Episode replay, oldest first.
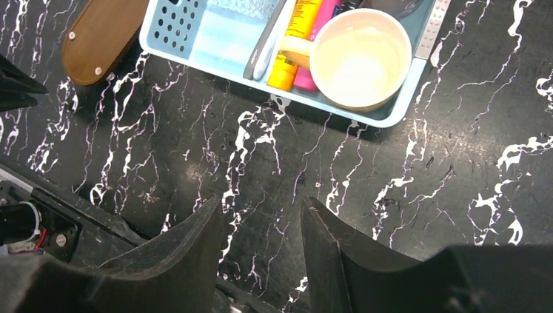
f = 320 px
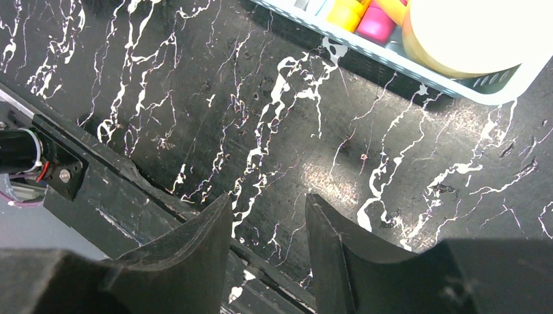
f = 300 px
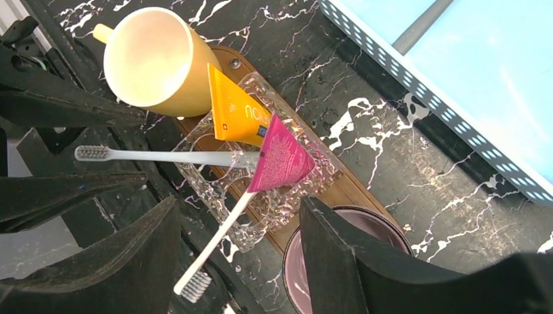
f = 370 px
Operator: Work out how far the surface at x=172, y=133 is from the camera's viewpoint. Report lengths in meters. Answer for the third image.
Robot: 0.418 metres
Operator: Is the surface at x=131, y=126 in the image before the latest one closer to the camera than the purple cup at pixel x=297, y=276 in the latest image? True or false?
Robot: false
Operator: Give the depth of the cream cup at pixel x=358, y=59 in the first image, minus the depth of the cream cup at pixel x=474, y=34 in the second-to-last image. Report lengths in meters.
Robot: 0.098 metres
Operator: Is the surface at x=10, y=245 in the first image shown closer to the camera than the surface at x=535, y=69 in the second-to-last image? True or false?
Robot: false
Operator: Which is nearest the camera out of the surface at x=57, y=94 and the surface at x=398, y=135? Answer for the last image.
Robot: the surface at x=57, y=94
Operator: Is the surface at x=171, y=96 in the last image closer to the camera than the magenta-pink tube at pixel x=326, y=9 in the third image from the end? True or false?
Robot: true
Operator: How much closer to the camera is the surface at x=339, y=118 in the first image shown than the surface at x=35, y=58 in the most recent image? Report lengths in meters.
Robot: 0.074 metres
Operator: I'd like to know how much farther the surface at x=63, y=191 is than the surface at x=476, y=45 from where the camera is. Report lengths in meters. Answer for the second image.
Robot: 0.266 metres
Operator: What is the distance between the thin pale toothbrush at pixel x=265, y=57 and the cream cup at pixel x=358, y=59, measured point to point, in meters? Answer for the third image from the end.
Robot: 0.148 metres
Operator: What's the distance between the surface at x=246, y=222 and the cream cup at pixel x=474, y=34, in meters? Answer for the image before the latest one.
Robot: 0.276 metres
